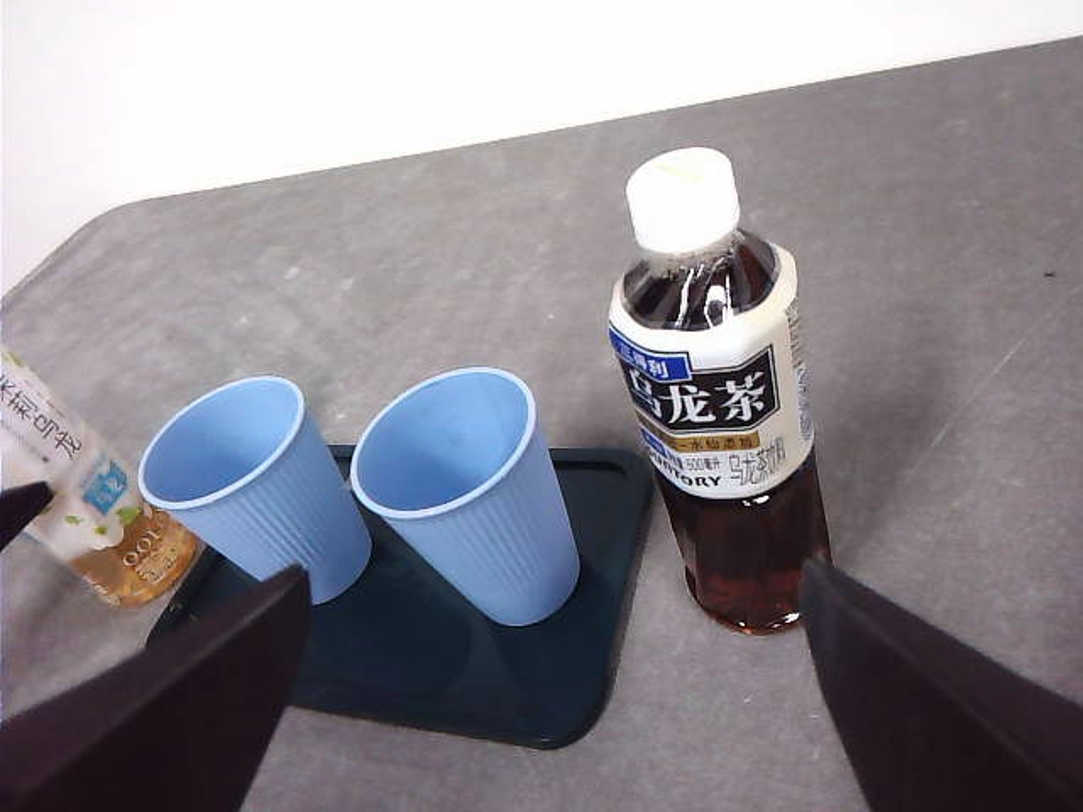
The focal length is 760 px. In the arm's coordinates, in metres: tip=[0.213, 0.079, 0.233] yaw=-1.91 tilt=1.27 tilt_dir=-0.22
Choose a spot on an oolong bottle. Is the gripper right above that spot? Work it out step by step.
Oolong bottle: pixel (720, 396)
Going straight down, the gripper lands: below the picture
Offset right in the picture ≈ 0.030 m
Offset up in the picture ≈ 0.105 m
Picture right, in the arm's axes = (cos(yaw), sin(yaw)) = (cos(-1.91), sin(-1.91)) = (-0.333, -0.943)
Picture up, in the arm's axes = (-sin(yaw), cos(yaw)) = (0.943, -0.333)
Move = offset right × picture right + offset up × picture up = 0.030 × (-0.333, -0.943) + 0.105 × (0.943, -0.333) = (0.089, -0.063) m
New position = tip + move = (0.213, 0.079) + (0.089, -0.063) = (0.302, 0.016) m
Length of the move = √(0.089² + (-0.063)²) = 0.109 m
Lined up (within 0.02 m)? 0.109 ≥ 0.02, so no
